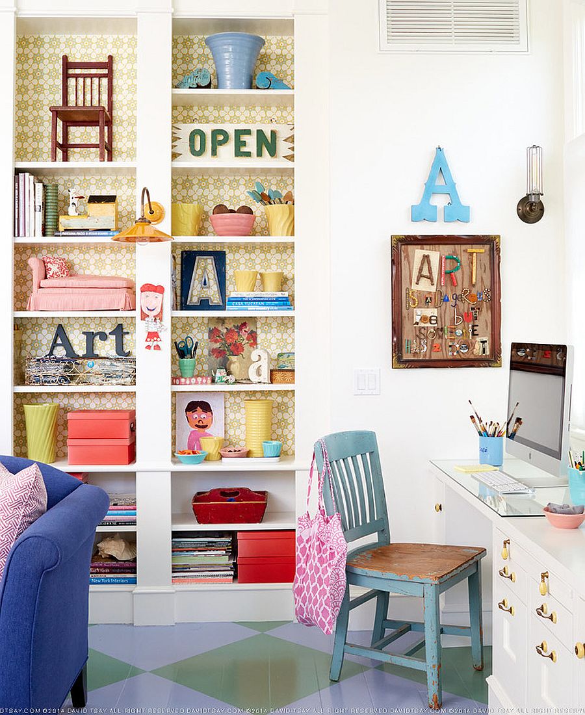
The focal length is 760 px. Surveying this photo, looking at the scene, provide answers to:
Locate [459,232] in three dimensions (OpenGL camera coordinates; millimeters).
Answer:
(728, 546, -3301)

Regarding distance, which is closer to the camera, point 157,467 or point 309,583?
point 309,583

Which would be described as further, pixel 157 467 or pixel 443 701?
pixel 157 467

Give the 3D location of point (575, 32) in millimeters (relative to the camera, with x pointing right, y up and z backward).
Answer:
(1212, 1390, -3238)

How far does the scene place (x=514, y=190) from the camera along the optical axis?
3330mm

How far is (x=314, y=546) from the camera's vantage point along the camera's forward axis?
267 cm

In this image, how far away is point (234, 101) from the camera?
3619mm

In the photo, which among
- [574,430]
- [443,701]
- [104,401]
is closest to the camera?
[443,701]

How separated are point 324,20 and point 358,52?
282mm

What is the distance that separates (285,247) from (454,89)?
1063 mm

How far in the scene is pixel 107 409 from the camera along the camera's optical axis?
3693 millimetres

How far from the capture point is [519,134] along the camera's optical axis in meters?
3.33

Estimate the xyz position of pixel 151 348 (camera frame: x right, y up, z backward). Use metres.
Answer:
(-0.64, 0.04, -3.43)

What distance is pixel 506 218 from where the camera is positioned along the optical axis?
332 cm

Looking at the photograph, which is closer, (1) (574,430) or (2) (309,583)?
(2) (309,583)

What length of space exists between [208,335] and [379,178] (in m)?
1.12

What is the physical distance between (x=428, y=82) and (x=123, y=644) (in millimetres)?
2727

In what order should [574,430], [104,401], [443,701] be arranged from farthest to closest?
[104,401]
[574,430]
[443,701]

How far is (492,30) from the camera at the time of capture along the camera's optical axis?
333cm

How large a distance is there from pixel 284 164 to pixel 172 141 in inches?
21.7

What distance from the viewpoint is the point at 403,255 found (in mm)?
3277

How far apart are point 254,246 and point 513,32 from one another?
151cm

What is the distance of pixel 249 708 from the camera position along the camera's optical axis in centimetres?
255
